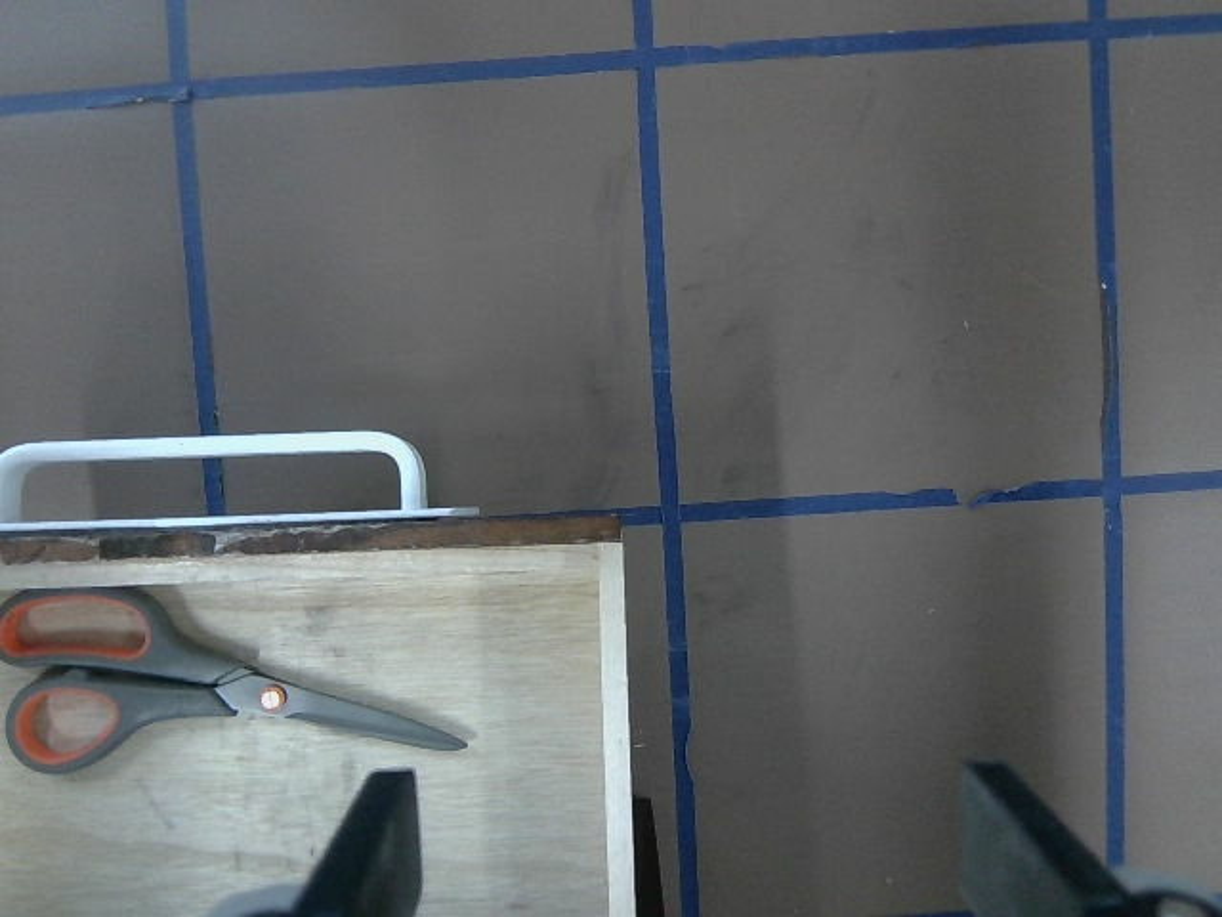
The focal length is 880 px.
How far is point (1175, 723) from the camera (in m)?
0.489
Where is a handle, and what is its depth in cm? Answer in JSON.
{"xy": [20, 459], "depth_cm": 33.4}
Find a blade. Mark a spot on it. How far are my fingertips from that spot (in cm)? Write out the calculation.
Where the fingertips would meet: at (681, 785), depth ≈ 16.0 cm
Blade: at (252, 692), depth ≈ 36.2 cm
Forward = object depth − fingertip depth = 36.2 − 16.0 = 20.2 cm
Right of the fingertips ≈ -16.2 cm
Down from the fingertips ≈ 3.8 cm
Straight-line distance = √(forward² + right² + down²) = √(20.2² + (-16.2)² + 3.8²) = 26.2 cm
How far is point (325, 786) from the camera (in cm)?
36.6
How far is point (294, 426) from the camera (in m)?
0.475
